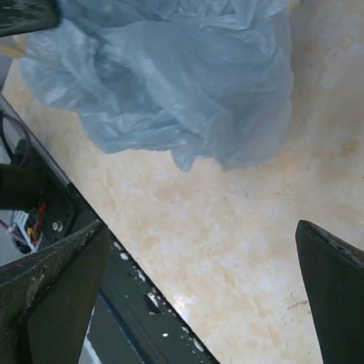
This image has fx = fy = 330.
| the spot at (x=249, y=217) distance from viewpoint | 27 cm. |
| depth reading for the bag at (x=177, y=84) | 14 cm. |
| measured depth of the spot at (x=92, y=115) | 17 cm. |
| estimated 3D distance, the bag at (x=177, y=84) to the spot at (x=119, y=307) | 29 cm. |
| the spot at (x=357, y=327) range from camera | 9 cm. |
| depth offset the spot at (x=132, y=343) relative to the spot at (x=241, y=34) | 20 cm. |
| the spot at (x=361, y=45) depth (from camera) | 23 cm. |
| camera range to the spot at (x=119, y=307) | 36 cm. |
